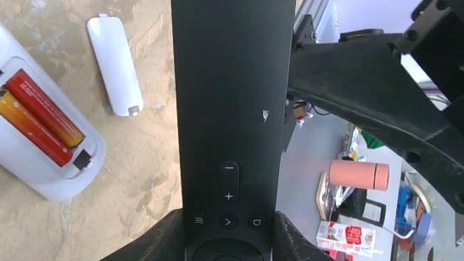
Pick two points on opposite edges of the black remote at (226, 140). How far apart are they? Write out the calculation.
Real span ≈ 3.7 cm
Endpoints: (179, 138), (281, 143)
Span in the image = √((281 − 179)² + (143 − 138)²) = 102 px
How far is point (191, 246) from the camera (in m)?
0.140
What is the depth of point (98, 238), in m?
0.216
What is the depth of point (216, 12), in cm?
10.1
